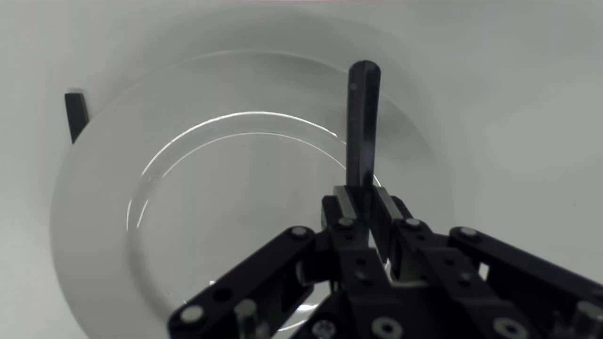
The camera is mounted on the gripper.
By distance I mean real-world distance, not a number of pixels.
How far is pixel (167,274) located from pixel (532,120)? Tell me briefly.
Around 10.9 inches, point to point.
Which one is more in the foreground, pixel (416,94) or pixel (354,82)? Tell me briefly.
Pixel (354,82) is nearer the lens.
Estimate the camera's range to pixel (167,274). Tell me briefly.
9.2 inches from the camera.
